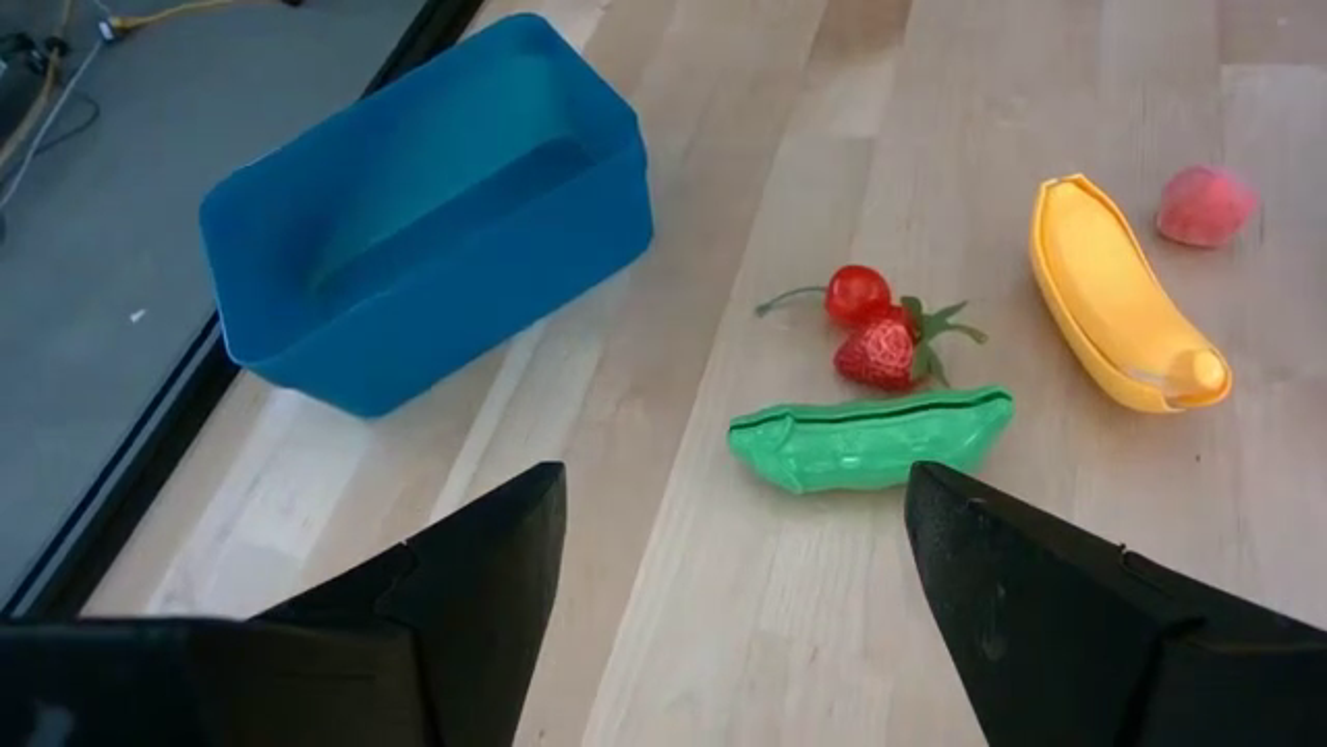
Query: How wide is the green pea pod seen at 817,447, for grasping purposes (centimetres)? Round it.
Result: approx. 3 cm
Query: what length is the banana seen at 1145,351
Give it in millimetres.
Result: approx. 88 mm
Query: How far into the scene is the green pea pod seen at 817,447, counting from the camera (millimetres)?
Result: approx. 223 mm
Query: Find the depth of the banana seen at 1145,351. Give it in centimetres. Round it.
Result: approx. 21 cm
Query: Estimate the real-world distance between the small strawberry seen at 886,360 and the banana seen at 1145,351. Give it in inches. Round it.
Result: approx. 3 in
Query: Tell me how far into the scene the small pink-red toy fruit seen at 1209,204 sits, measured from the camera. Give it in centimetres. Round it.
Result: approx. 24 cm
